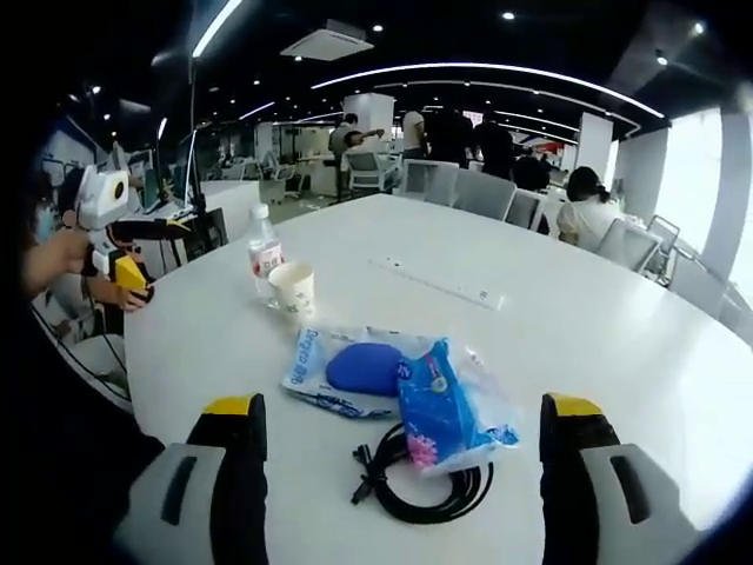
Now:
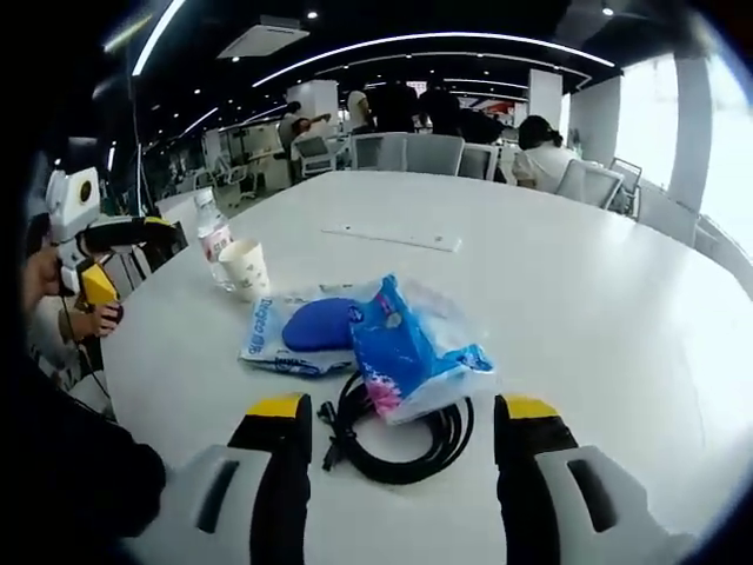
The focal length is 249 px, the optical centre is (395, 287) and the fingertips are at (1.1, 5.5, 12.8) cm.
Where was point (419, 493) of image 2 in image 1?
[432, 534]
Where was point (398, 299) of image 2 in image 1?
[448, 367]
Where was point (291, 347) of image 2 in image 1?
[333, 385]
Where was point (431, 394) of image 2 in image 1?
[465, 460]
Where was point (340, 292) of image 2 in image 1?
[386, 338]
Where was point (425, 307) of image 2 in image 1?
[473, 383]
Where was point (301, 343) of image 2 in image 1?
[345, 383]
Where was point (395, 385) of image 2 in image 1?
[433, 444]
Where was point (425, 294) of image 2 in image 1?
[474, 369]
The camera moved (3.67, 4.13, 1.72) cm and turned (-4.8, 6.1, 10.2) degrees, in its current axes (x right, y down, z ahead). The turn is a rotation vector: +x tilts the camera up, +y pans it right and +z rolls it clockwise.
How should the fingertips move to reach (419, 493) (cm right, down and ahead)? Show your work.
In image 1: (432, 534)
Lens distortion: too large to triangulate
Depth ≈ 15.0 cm
Right of the camera ≈ 1.9 cm
Down from the camera ≈ 16.9 cm
Offset = (right, down, depth) − fingertips = (1.9, 16.9, 15.0) − (1.1, 5.5, 12.8) = (0.8, 11.4, 2.2) cm
Between the fingers? no
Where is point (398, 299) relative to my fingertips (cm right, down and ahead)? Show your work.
In image 1: (448, 367)
Lens distortion: too large to triangulate
Depth ≈ 22.2 cm
Right of the camera = (x − centre x) × depth ÷ focal length = (398 − 395) × 22.2 ÷ 249 = 0.3 cm
Down from the camera = (y − centre y) × depth ÷ focal length = (299 − 287) × 22.2 ÷ 249 = 1.1 cm
Offset = (right, down, depth) − fingertips = (0.3, 1.1, 22.2) − (1.1, 5.5, 12.8) = (-0.8, -4.4, 9.4) cm
Between the fingers? no
